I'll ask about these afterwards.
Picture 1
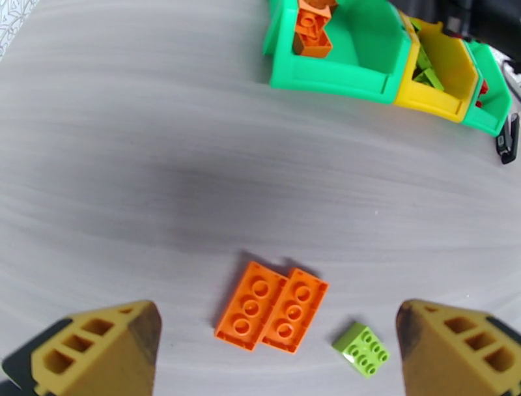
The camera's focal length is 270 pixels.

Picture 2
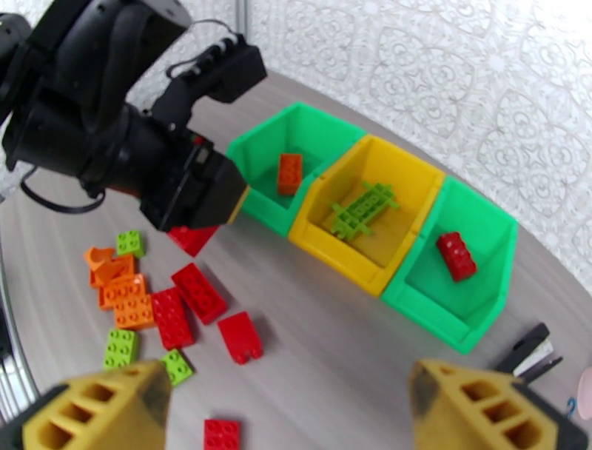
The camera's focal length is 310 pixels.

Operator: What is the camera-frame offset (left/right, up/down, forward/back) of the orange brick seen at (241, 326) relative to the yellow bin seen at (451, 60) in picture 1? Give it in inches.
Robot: left: 9.9 in; down: 10.4 in; back: 2.9 in
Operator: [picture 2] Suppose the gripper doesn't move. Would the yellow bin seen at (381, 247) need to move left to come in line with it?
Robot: yes
